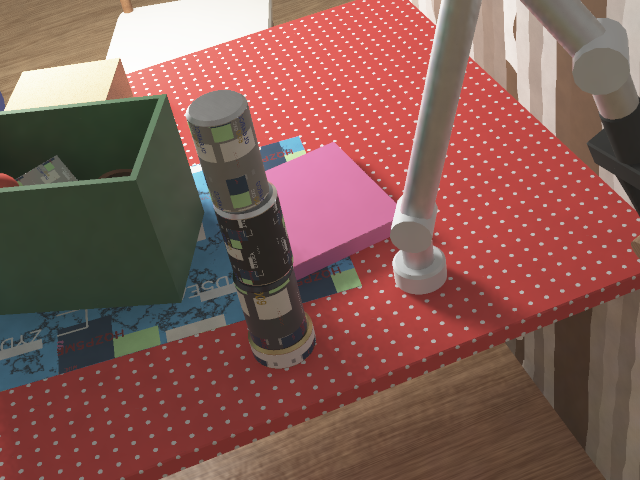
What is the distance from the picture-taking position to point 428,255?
3.932ft

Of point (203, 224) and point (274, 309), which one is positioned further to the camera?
point (203, 224)

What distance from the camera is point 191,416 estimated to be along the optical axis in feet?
3.703

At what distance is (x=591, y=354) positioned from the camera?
1.599 m

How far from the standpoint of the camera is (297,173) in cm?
142.7

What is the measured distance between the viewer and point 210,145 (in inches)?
37.07

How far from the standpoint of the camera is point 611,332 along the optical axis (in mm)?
1490

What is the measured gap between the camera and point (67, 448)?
112.3 centimetres

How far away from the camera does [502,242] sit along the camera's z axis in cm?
127.3

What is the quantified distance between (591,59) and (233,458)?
128.7 centimetres

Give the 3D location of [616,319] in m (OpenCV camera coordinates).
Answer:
(0.474, 0.127, 1.456)

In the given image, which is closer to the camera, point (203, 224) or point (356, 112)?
point (203, 224)

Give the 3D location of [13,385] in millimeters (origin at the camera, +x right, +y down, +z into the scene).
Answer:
(-410, 195, 1218)

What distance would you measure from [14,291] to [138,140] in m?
0.280

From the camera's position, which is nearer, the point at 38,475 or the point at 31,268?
the point at 38,475

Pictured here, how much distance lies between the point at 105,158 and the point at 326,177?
33.5cm

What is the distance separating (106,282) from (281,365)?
29.2cm
